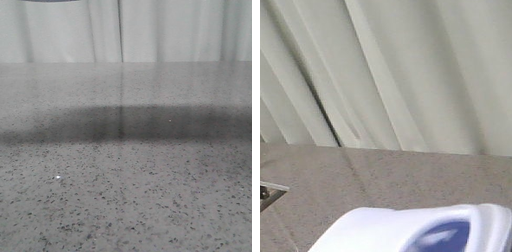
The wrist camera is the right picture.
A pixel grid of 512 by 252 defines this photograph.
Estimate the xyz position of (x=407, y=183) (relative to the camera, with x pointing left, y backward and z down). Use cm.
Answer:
(-4.0, -78.6, 10.6)

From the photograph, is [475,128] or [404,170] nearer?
[475,128]

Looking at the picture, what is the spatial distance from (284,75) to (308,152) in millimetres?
228

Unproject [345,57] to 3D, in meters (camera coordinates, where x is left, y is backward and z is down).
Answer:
(0.082, -0.851, -0.137)

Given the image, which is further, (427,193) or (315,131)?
(315,131)

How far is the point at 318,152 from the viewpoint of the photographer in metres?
1.12

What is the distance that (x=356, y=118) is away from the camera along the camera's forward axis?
0.93 metres

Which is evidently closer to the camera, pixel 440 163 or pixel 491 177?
pixel 491 177

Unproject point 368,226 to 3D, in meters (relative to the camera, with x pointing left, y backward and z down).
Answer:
(0.007, -0.159, 0.038)

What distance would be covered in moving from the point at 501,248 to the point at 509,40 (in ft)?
1.80

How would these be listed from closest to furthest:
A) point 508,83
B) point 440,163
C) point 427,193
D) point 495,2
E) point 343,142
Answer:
point 495,2
point 508,83
point 427,193
point 440,163
point 343,142

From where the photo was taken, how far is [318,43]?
854 millimetres

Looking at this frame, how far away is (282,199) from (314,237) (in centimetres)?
22.9

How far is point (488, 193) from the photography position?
661 millimetres

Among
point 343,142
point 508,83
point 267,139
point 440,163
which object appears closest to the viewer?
point 508,83

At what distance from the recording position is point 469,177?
72.0 centimetres

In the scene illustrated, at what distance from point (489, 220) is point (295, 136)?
44.73 inches

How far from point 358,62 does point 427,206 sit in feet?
1.09

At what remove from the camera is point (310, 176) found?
99.8 cm

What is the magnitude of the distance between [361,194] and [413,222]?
68.8cm

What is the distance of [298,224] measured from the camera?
80.5cm

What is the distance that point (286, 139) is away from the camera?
126.9 centimetres

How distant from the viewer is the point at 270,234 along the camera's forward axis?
2.684 feet
